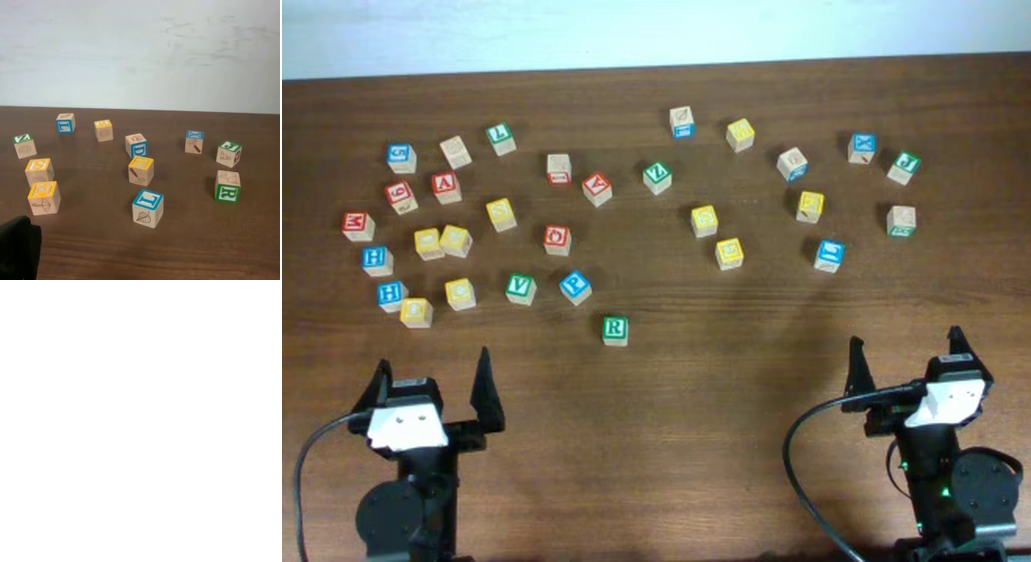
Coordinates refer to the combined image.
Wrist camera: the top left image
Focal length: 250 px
[request] What's the left-right separation from the fingertips to the blue-faced cube near <148, 208> (centimetres)?
[reply] left: 1.2
[request] Should the jaws be shifted right to match up with the green-faced cube near <227, 187>? (Y/N)
[reply] Y.
[request] By how much should the gripper move forward to bring its tips level with the blue-faced cube near <148, 208> (centimetres)?
[reply] 16.6
[request] How deep is the green-faced cube near <227, 187> relative to the fingertips, in the gripper's pointing direction (centimetres)?
[reply] 21.2
